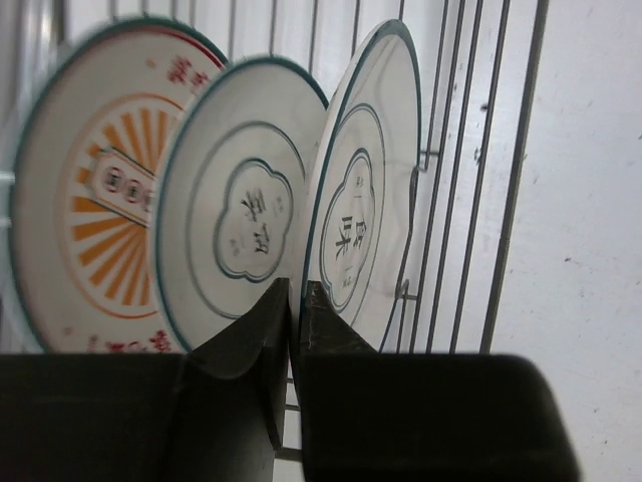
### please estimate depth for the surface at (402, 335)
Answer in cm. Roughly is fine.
33 centimeters.

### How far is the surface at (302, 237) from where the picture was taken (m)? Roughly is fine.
0.13 meters.

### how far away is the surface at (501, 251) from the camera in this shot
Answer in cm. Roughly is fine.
31 centimeters.

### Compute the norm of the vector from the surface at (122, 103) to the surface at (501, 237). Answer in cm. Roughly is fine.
28 centimeters.

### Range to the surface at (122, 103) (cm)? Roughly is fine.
19 centimeters.

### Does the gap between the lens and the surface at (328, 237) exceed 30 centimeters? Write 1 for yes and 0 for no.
0

